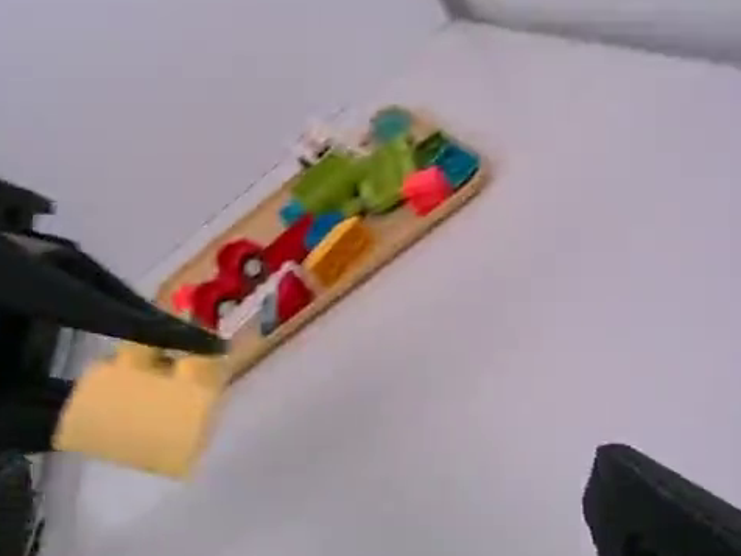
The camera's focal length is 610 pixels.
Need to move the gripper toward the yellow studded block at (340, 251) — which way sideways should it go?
Right.
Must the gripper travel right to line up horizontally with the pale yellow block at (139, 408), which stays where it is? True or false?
False.
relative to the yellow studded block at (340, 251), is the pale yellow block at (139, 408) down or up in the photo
Down.
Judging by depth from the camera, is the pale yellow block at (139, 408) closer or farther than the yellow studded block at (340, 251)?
Closer.
